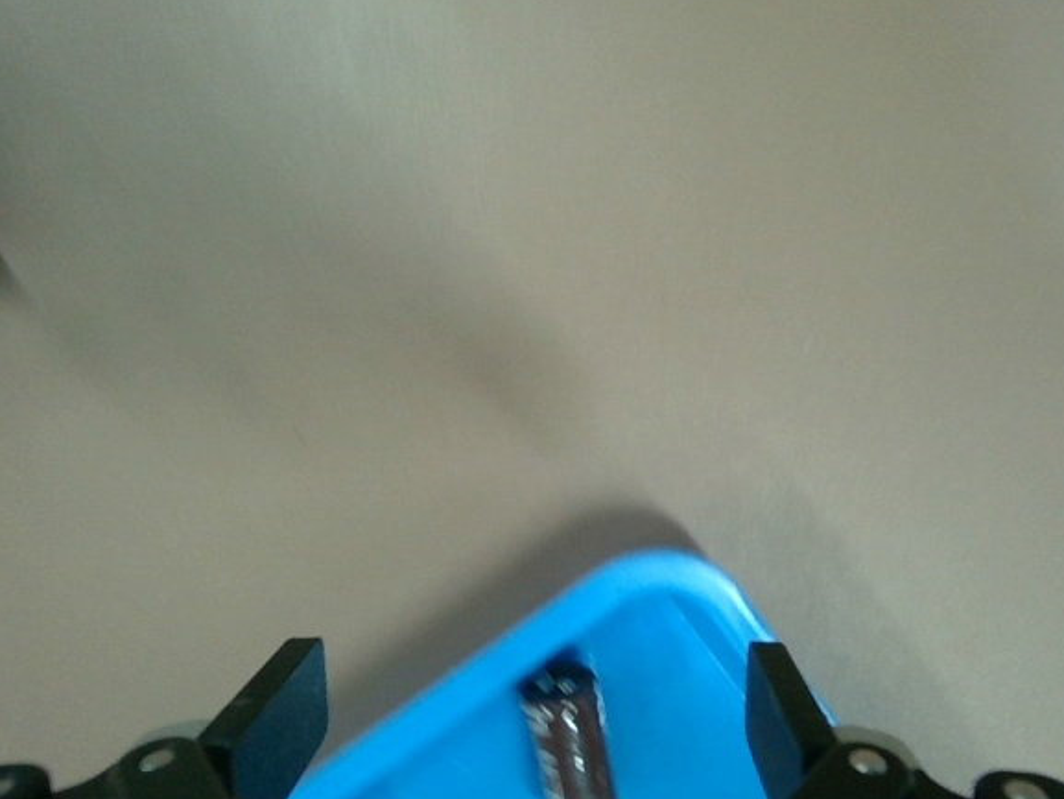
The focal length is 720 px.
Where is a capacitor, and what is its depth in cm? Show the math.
Pixel: (572, 755)
Endpoints: (538, 759), (604, 746)
Apparent span = sqrt((604 - 538)^2 + (759 - 746)^2) = 67 px
Actual span: about 2.5 cm
Depth = focal length * actual span / apparent span = 720 * 2.5 / 67 = 26.9 cm
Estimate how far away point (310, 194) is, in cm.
25.5
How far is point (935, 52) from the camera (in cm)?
25.8
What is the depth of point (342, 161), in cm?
25.4
